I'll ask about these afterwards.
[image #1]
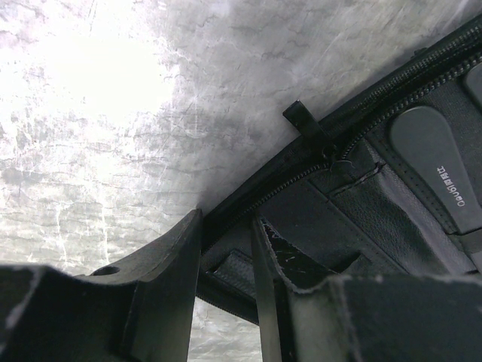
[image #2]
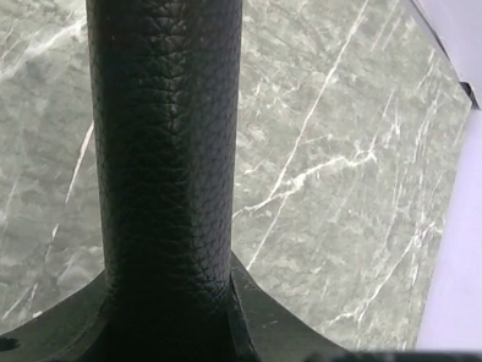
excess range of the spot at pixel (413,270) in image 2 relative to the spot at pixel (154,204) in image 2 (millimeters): 604
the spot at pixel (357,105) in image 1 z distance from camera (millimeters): 120
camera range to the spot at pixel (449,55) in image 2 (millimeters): 737
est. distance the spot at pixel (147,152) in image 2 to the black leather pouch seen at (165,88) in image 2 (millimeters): 12
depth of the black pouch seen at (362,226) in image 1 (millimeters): 161
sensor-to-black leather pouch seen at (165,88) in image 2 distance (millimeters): 83
